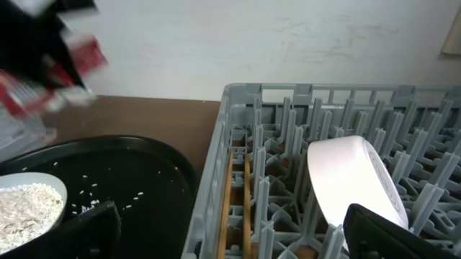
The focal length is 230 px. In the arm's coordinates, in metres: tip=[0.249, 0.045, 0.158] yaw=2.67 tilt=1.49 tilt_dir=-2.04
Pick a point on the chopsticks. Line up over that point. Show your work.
Chopsticks: pixel (247, 196)
Where the gripper would land: below the image
Gap right in the image: about 0.022 m
Gap up in the image: about 0.171 m
Image right, in the arm's axes = (cos(yaw), sin(yaw)) = (cos(2.67), sin(2.67)) = (-0.891, 0.454)
Image up, in the arm's axes = (-sin(yaw), cos(yaw)) = (-0.454, -0.891)
Move = gap right * image right + gap up * image up = 0.022 * (-0.891, 0.454) + 0.171 * (-0.454, -0.891) = (-0.097, -0.142) m
Goal = tip + move = (0.249, 0.045) + (-0.097, -0.142) = (0.152, -0.097) m
Length of the move = sqrt((-0.097)^2 + (-0.142)^2) = 0.172 m
Lined up already (within 0.02 m)? 0.172 >= 0.02, so no
